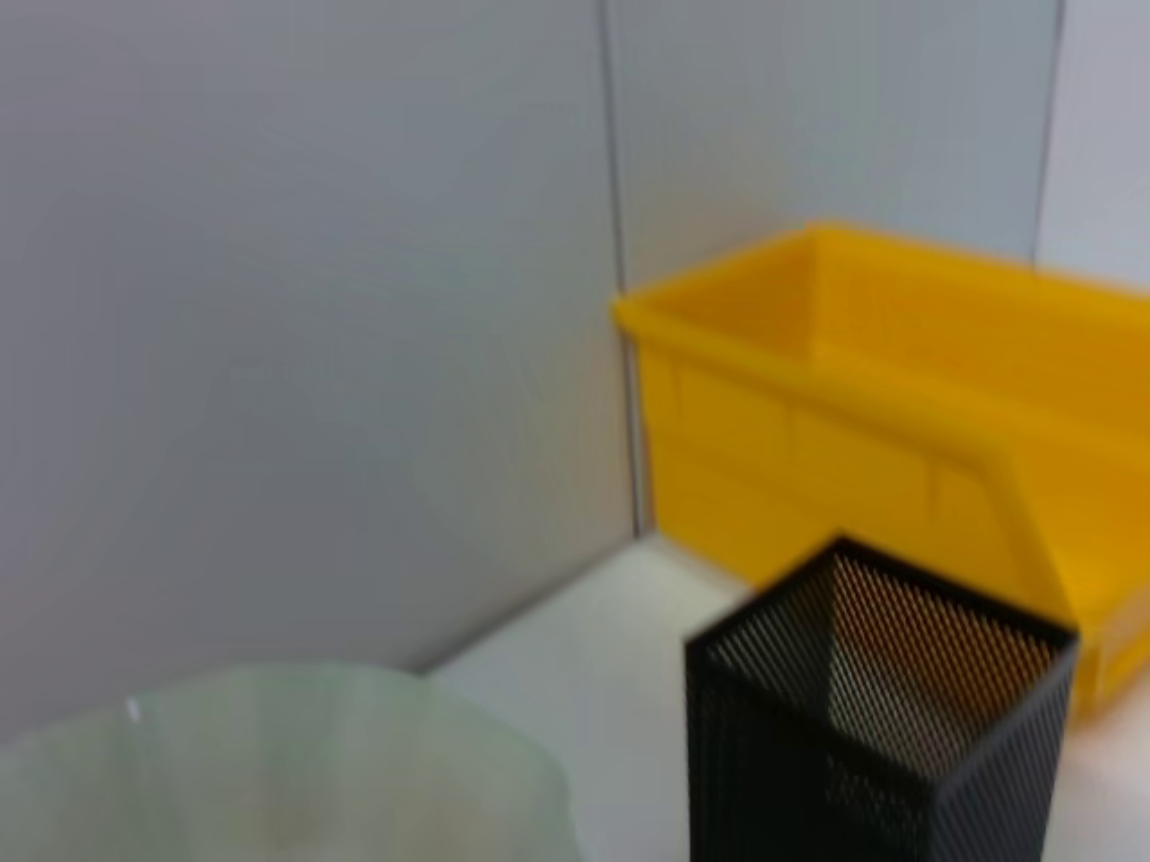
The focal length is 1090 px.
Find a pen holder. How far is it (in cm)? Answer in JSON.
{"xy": [881, 721], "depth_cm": 33.4}
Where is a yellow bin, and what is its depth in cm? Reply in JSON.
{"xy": [863, 397], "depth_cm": 38.0}
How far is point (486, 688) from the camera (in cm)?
43.6
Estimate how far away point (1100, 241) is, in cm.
71.9
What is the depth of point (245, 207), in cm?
33.8
